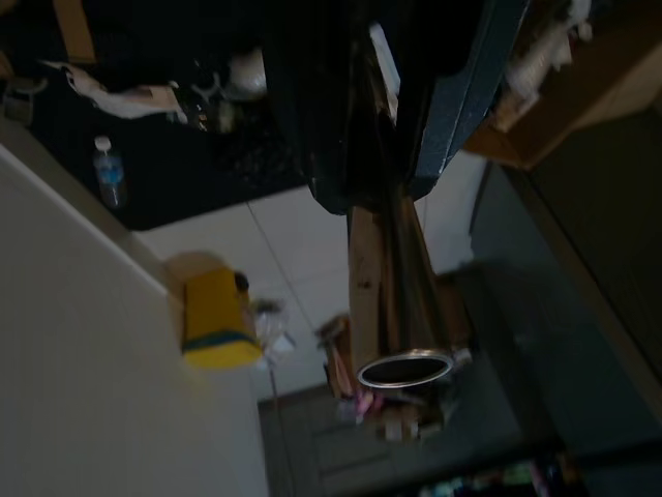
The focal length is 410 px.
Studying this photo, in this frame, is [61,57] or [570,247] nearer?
[61,57]

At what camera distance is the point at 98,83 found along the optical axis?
736mm

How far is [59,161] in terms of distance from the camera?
0.894 meters

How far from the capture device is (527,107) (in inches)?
39.49

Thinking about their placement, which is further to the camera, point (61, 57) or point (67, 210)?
point (67, 210)

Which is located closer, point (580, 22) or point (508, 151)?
point (580, 22)

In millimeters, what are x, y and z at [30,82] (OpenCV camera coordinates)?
(-547, -312, 729)

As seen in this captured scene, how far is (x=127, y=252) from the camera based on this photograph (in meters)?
1.064

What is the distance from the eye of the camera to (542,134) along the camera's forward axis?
996 millimetres

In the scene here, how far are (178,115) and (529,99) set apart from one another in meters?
0.803

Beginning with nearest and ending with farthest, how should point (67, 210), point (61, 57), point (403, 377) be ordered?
point (403, 377) < point (61, 57) < point (67, 210)

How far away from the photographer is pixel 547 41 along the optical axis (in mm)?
798

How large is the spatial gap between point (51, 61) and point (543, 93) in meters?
1.049

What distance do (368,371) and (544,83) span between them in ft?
3.642

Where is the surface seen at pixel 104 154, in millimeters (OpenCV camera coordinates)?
(-492, -216, 875)

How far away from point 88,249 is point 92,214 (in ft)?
0.313

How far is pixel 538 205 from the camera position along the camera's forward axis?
42.56 inches

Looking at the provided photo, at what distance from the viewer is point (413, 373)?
0.081 m

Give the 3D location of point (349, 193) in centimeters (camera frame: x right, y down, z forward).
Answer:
(0.3, -1.3, 8.5)

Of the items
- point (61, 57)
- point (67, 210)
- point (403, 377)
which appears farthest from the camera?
point (67, 210)

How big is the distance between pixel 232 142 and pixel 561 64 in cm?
77.4

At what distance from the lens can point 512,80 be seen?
86.8 centimetres

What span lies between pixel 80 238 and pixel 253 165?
0.415 metres
